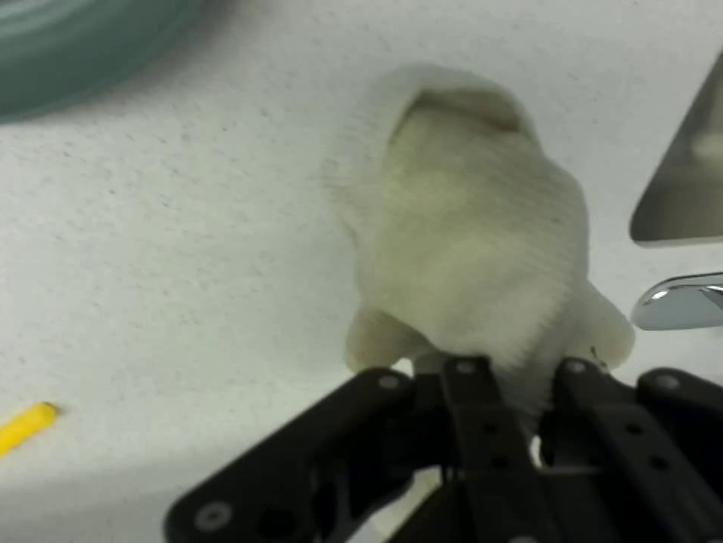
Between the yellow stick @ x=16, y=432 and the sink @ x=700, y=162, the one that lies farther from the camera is the sink.
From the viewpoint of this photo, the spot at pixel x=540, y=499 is 7.8 cm away.
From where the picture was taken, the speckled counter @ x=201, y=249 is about 30.2 cm away.
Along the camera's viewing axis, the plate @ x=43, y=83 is 20.5 cm out.
